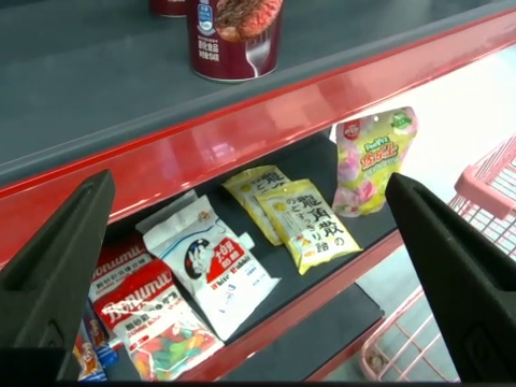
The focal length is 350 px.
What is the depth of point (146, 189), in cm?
21.4
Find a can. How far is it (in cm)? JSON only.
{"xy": [232, 25], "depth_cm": 22.1}
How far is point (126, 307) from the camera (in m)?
0.532
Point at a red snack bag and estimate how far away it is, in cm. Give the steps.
Pixel: (144, 311)
Opposite edges: (125, 346), (186, 303)
Size in the image = sqrt((186 - 125)^2 + (346 - 303)^2) = 75 px
Physical size ≈ 10.6 cm
Distance = focal length * physical size / size in the image = 350 * 10.6 / 75 = 49.5 cm
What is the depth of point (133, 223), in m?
0.662
